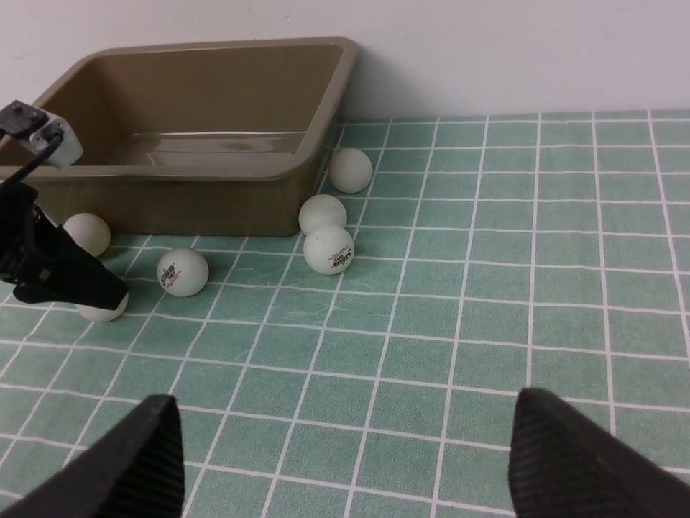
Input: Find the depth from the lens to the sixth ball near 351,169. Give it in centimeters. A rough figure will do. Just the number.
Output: 58
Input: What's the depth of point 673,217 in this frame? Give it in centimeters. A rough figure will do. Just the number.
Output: 52
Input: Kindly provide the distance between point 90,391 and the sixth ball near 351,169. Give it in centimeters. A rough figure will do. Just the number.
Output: 28
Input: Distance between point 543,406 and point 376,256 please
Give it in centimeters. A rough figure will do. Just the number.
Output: 43
